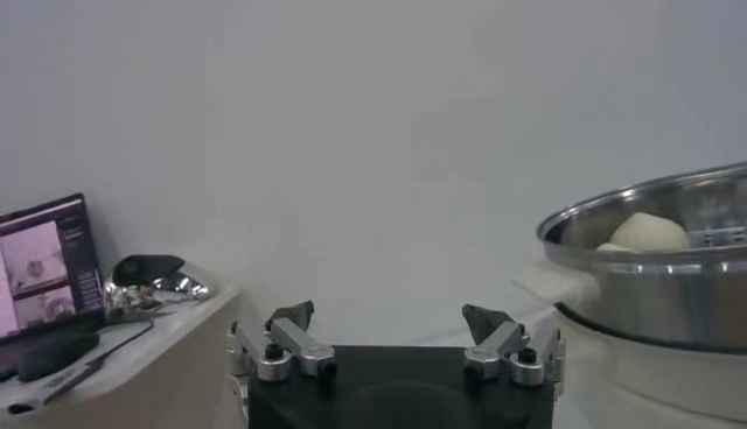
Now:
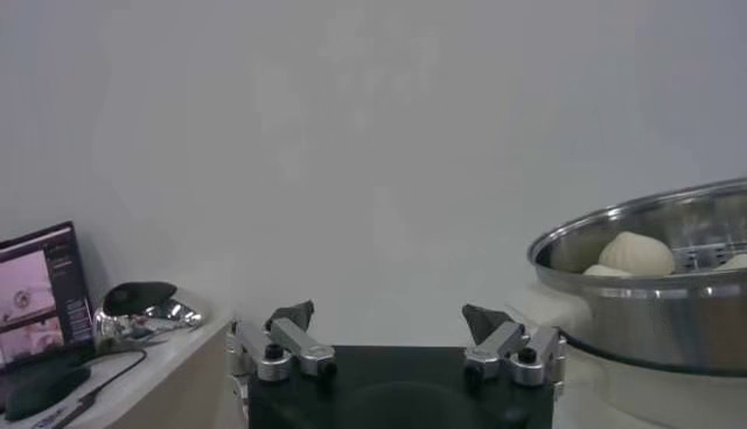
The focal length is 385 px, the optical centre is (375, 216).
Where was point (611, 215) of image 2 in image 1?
[625, 195]
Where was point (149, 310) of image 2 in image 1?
[158, 282]
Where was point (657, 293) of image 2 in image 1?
[670, 268]
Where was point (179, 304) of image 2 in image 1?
[186, 277]
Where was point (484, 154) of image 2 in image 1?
[496, 133]
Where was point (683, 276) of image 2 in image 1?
[697, 251]
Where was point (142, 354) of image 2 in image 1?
[150, 325]
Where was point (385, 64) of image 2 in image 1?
[397, 39]
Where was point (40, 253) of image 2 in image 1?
[51, 224]
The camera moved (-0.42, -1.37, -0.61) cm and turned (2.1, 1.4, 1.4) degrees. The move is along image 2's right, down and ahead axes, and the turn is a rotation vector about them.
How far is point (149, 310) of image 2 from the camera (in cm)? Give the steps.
Same point in image 1: (158, 282)
Lens distortion: small
Corrected for the turn = (158, 282) rotated by (-2.1, -1.4, -1.4) degrees = (146, 303)
Parallax in y = 303 - 310 = -7 px, too small to triangulate
Depth by eye ≈ 63.6 cm
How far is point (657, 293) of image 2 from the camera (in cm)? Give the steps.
Same point in image 1: (670, 268)
Lens distortion: small
Corrected for the turn = (670, 268) rotated by (-2.1, -1.4, -1.4) degrees = (658, 274)
Parallax in y = 274 - 293 = -19 px
Pixels from centre = 274 - 216 = 58 px
Depth = (focal length * move down - pixels from centre * move ahead) / parallax = (385 * (-1.37) - 58 * (-0.61)) / (-19) = (-527.45 - (-35.38)) / (-19) = -492.07 / (-19) = 25.9 cm
